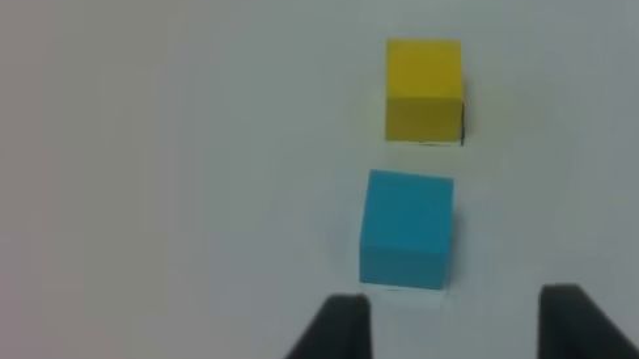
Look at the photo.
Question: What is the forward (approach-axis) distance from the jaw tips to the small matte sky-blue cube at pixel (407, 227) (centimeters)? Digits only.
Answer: 22.1

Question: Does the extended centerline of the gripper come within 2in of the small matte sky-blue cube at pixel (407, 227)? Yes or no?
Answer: no

